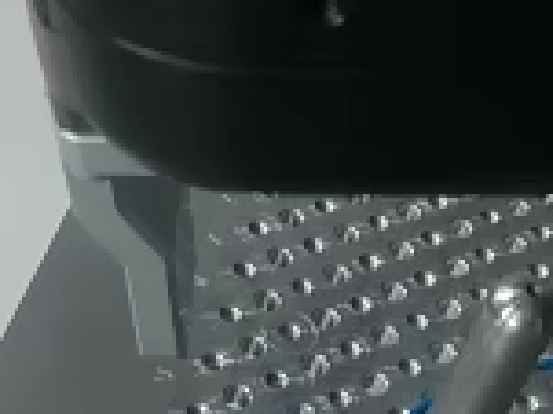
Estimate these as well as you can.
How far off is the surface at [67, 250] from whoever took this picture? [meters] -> Close to 0.358 m.
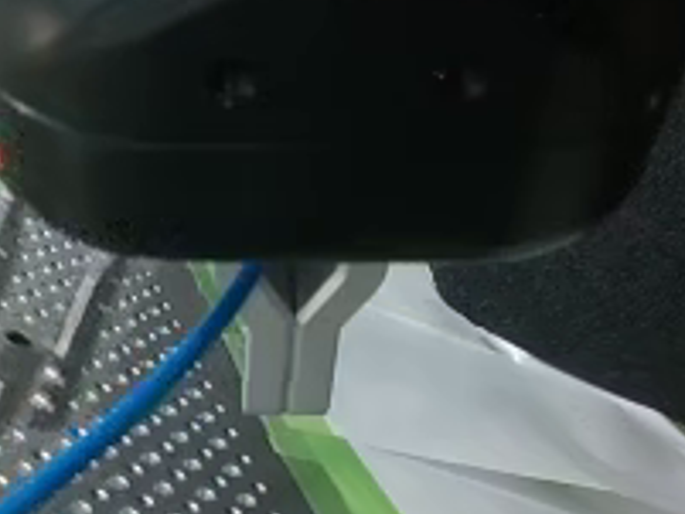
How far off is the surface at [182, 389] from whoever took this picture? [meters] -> Close to 0.489 m.
